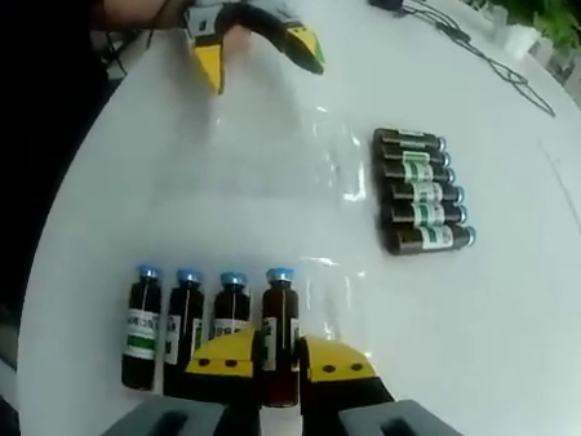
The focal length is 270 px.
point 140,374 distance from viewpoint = 4 in
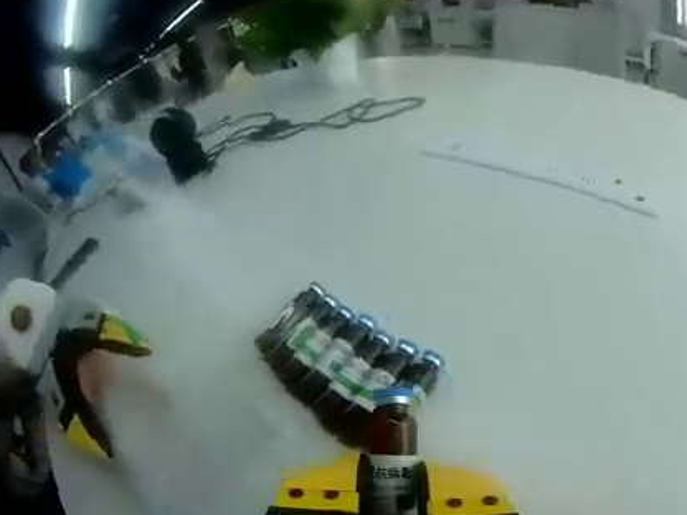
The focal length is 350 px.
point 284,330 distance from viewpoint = 10 in
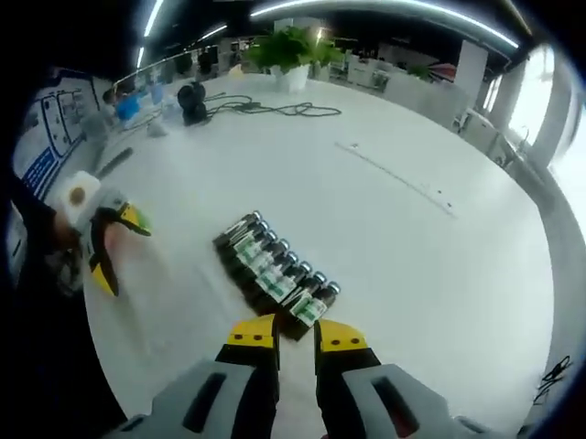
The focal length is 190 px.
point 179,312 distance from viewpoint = 7 in
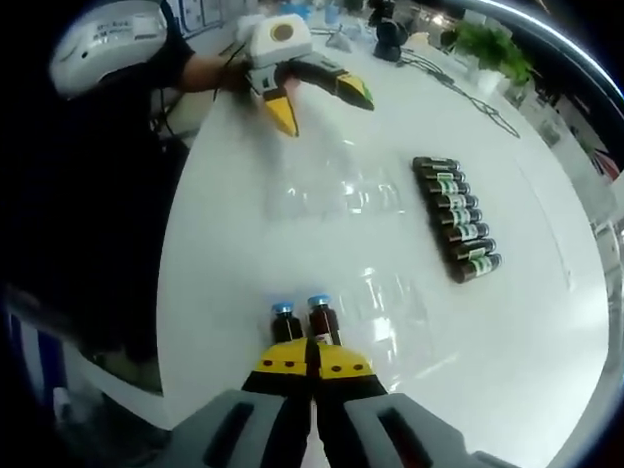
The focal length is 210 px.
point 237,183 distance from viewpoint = 8 in
